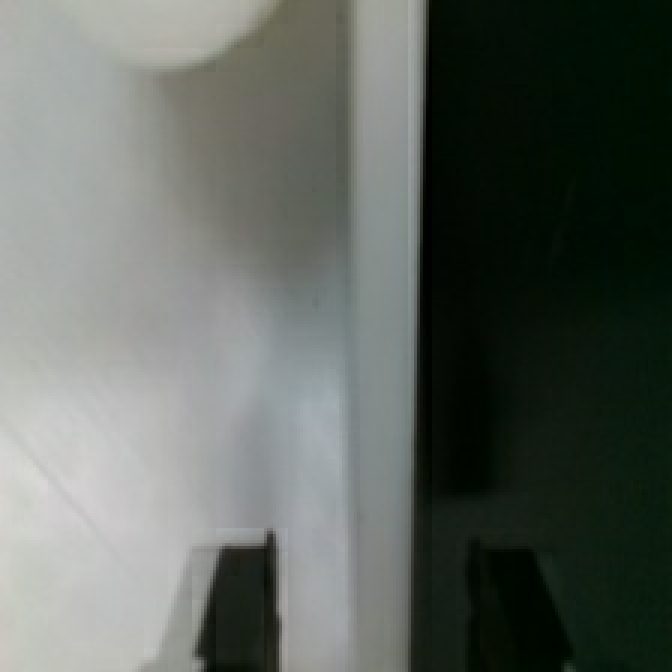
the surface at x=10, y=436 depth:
9 centimetres
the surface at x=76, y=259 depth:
8 centimetres
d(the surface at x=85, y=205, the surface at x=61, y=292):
1 centimetre
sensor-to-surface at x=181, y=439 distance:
9 centimetres
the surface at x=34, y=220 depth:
8 centimetres
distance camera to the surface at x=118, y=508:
9 centimetres
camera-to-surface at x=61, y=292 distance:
8 centimetres
